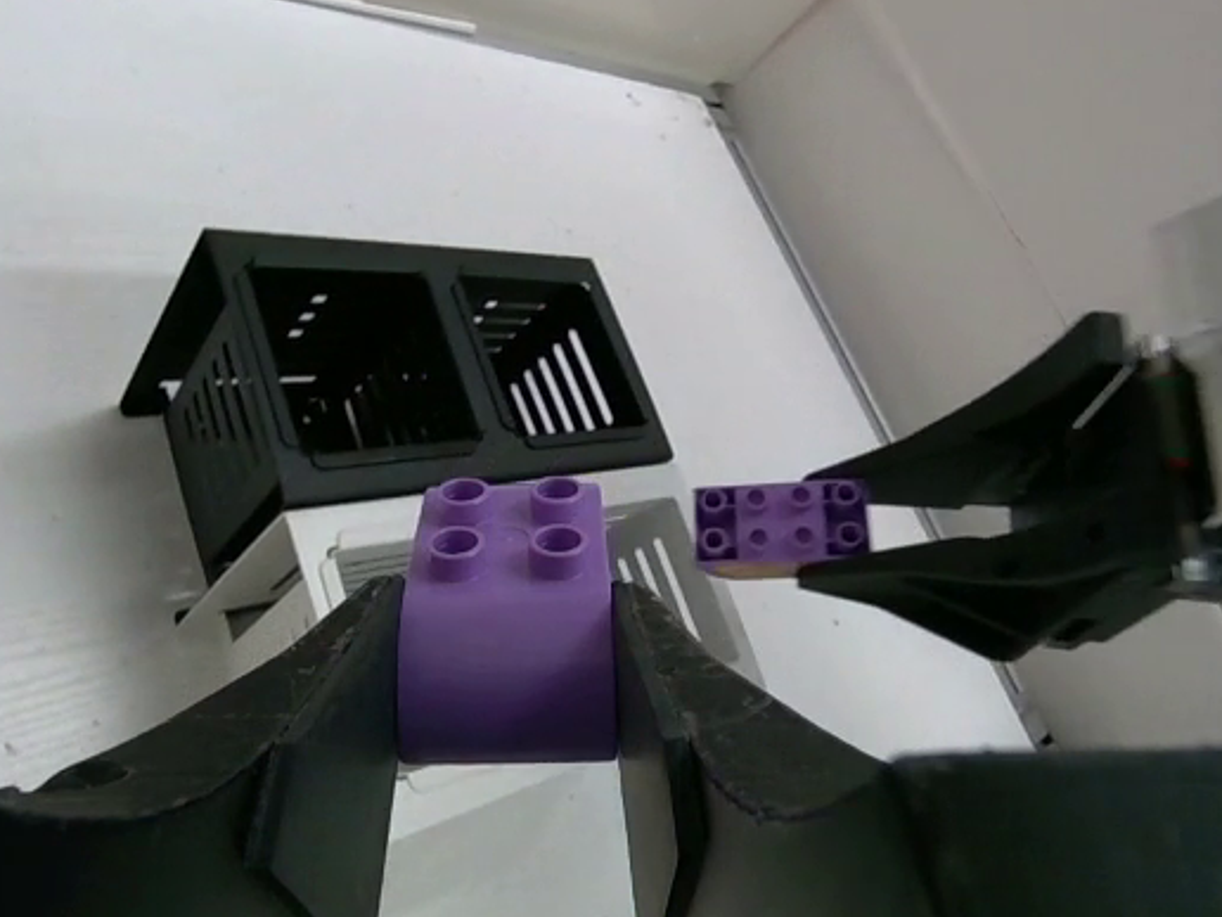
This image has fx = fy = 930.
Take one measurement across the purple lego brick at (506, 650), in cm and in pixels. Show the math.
True size ≈ 4.6 cm
Edge pixels: (506, 486), (506, 761)
Size in pixels = 761 - 486 = 275 px
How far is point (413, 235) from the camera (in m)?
0.571
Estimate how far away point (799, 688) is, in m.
0.599
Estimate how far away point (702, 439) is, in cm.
65.0
